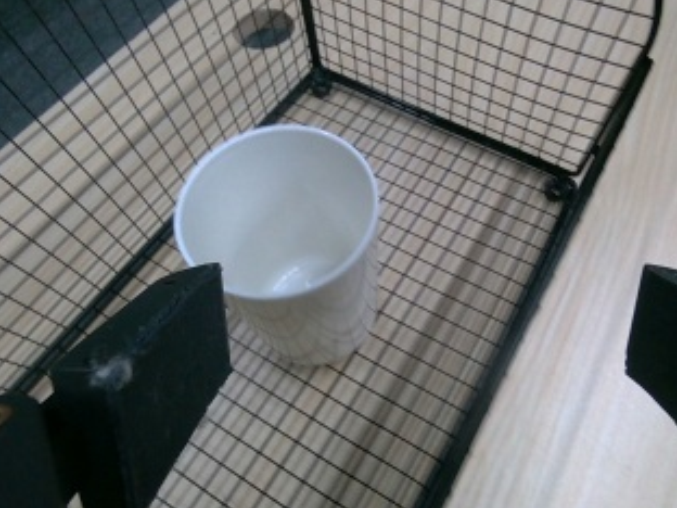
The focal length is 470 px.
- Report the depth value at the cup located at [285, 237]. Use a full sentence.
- The cup located at [285, 237] has a depth from the camera of 250 millimetres.
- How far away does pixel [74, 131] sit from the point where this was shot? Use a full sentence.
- From the lens, pixel [74, 131] is about 343 millimetres away.
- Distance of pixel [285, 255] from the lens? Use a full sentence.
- From the lens, pixel [285, 255] is about 264 millimetres away.
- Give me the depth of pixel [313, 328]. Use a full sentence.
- Along the camera's viewing axis, pixel [313, 328] is 182 millimetres out.
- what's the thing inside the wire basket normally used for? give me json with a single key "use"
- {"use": "holding drinks"}
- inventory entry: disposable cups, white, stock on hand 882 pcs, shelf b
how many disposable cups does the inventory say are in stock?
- the inventory lists 882 pcs in stock.
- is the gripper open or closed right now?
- it's open
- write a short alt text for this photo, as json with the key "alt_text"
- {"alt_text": "a white cup standing in a black wire basket on a light wood surface, with dark gripper jaws at the left and right edges"}
